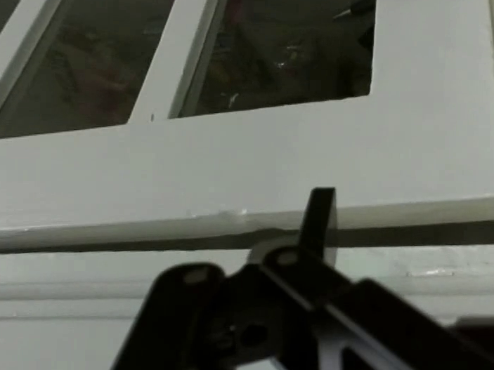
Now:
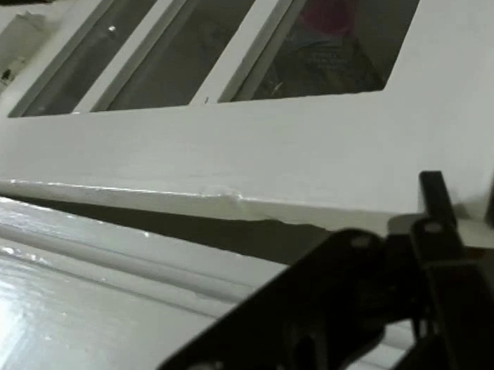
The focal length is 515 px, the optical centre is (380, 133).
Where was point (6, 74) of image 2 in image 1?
out of view
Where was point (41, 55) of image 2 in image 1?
out of view
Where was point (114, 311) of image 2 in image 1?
[39, 354]
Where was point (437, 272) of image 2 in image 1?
on the gripper
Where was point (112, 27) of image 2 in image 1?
out of view
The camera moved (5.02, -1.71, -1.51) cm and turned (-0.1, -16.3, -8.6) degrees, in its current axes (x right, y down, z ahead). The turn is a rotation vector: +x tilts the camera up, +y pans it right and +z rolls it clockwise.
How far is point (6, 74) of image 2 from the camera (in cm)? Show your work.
In image 1: out of view, so can't triangulate
Depth ≈ 48.5 cm
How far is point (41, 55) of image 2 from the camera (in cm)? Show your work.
In image 1: out of view, so can't triangulate
Depth ≈ 49.5 cm
